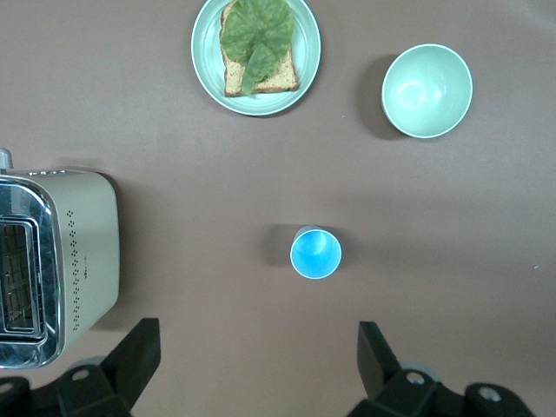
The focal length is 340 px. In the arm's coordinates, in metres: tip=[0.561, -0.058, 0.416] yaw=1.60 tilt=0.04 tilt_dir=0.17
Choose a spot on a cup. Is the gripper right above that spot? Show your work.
Cup: pixel (315, 254)
Going straight down, the gripper lands at: (273, 217)
Gap right in the picture ~ 0.072 m
Gap up in the picture ~ -0.066 m
Picture right, in the arm's axes = (cos(yaw), sin(yaw)) = (cos(1.60), sin(1.60)) = (-0.029, 1.000)
Picture up, in the arm's axes = (-sin(yaw), cos(yaw)) = (-1.000, -0.029)
Move = gap right * picture right + gap up * picture up = 0.072 * (-0.029, 1.000) + (-0.066) * (-1.000, -0.029) = (0.064, 0.074) m
Target = tip + move = (0.561, -0.058) + (0.064, 0.074) = (0.625, 0.016) m
Length of the move = sqrt(0.064**2 + 0.074**2) = 0.098 m
Lined up (within 0.02 m)? 0.098 >= 0.02, so no
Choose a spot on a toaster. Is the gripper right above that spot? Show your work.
Toaster: pixel (58, 213)
Going straight down, the gripper lands at: (273, 217)
Gap right in the picture ~ -0.262 m
Gap up in the picture ~ 0.035 m
Picture right, in the arm's axes = (cos(yaw), sin(yaw)) = (cos(1.60), sin(1.60)) = (-0.029, 1.000)
Picture up, in the arm's axes = (-sin(yaw), cos(yaw)) = (-1.000, -0.029)
Move = gap right * picture right + gap up * picture up = -0.262 * (-0.029, 1.000) + 0.035 * (-1.000, -0.029) = (-0.027, -0.263) m
Target = tip + move = (0.561, -0.058) + (-0.027, -0.263) = (0.534, -0.321) m
Length of the move = sqrt((-0.027)**2 + (-0.263)**2) = 0.264 m
Lined up (within 0.02 m)? 0.264 >= 0.02, so no
